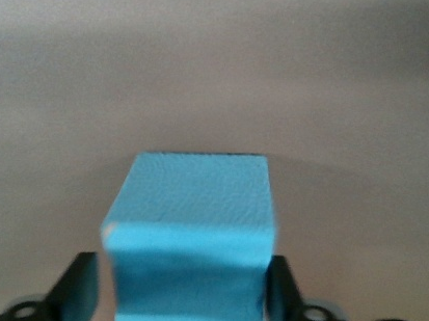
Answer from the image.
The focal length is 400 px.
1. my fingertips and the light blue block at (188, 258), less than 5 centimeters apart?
yes
